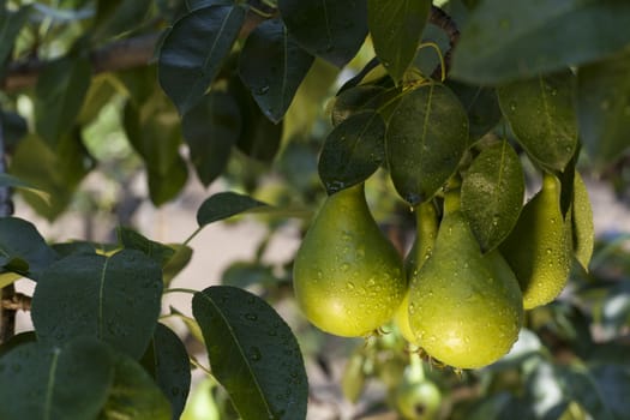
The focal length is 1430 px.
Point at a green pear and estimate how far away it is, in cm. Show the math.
Location: (347, 269)
Opposite edges: (342, 190), (353, 336)
Size in the image = √((353 - 342)² + (336 - 190)²) = 146 px
True size ≈ 8.4 cm
Depth = focal length · true size / size in the image = 1430 · 8.4 / 146 = 82.3 cm
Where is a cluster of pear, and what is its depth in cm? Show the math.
Location: (433, 275)
Opposite edges: (294, 277), (568, 273)
Size in the image = √((568 - 294)² + (277 - 273)²) = 274 px
True size ≈ 15.5 cm
Depth = focal length · true size / size in the image = 1430 · 15.5 / 274 = 80.9 cm
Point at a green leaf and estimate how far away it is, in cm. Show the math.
Location: (100, 300)
Opposite edges: (33, 304), (161, 295)
Size in the image = √((161 - 33)² + (304 - 295)²) = 128 px
True size ≈ 6.7 cm
Depth = focal length · true size / size in the image = 1430 · 6.7 / 128 = 74.9 cm
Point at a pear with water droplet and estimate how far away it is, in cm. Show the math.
Location: (465, 298)
Opposite edges: (449, 191), (474, 367)
Size in the image = √((474 - 449)² + (367 - 191)²) = 178 px
True size ≈ 9.7 cm
Depth = focal length · true size / size in the image = 1430 · 9.7 / 178 = 77.9 cm
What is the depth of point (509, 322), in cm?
77.4
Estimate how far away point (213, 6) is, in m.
0.88
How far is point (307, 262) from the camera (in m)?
0.82
